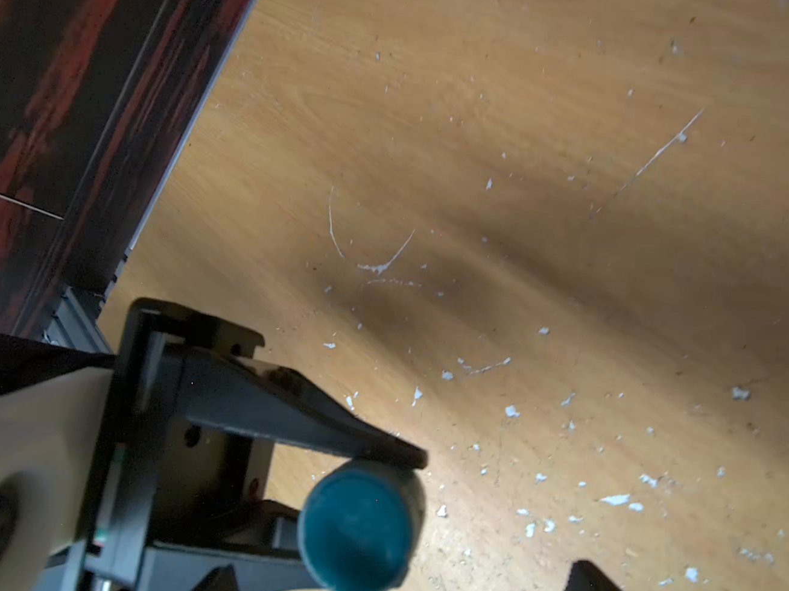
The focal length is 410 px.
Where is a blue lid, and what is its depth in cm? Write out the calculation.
Location: (358, 538)
Endpoints: (299, 519), (410, 548)
Size in the image = sqrt((410 - 299)^2 + (548 - 519)^2) = 115 px
Physical size: about 3.0 cm
Depth = focal length * physical size / size in the image = 410 * 3.0 / 115 = 10.7 cm
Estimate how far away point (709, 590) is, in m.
0.206
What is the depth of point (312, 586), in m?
0.127
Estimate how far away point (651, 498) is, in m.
0.222
